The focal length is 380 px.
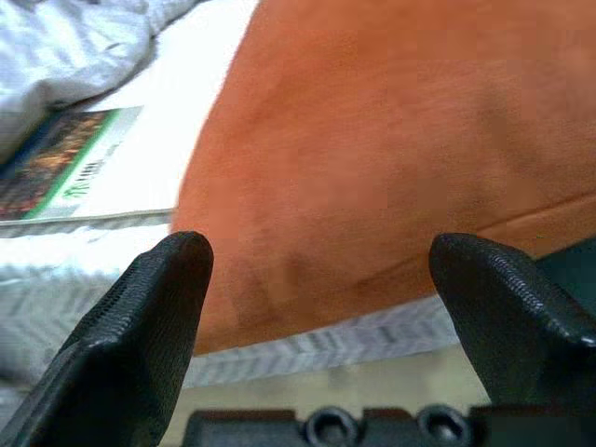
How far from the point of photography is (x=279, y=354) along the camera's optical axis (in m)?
0.350

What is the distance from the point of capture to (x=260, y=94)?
19.3 cm

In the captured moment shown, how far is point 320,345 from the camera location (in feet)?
1.130

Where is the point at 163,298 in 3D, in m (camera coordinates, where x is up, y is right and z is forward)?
(-0.014, -0.024, 0.070)

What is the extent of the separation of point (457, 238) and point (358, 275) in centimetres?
5.1

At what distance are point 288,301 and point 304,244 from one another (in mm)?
25

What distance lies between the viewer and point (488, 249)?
81 millimetres

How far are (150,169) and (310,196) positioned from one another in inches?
9.87

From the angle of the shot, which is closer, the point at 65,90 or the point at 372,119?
the point at 372,119

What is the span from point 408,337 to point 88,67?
53.8 centimetres

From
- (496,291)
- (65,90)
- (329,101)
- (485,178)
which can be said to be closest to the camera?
(496,291)

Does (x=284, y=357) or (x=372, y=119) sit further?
(x=284, y=357)

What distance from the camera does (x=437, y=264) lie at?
103 mm

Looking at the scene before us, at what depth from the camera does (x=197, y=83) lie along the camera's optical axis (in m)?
0.506

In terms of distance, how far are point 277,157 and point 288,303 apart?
0.060 m

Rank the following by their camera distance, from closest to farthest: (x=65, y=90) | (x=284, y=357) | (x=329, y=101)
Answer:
(x=329, y=101), (x=284, y=357), (x=65, y=90)

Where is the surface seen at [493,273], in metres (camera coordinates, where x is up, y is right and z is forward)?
(-0.011, 0.039, 0.074)

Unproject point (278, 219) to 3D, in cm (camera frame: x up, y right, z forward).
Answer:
(0.0, -0.6, 14.4)

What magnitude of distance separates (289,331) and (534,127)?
0.117 m

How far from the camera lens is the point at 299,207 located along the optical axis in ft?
0.465

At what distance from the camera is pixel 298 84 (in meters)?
0.176

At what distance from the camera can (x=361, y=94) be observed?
0.489 ft

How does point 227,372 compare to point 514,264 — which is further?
point 227,372
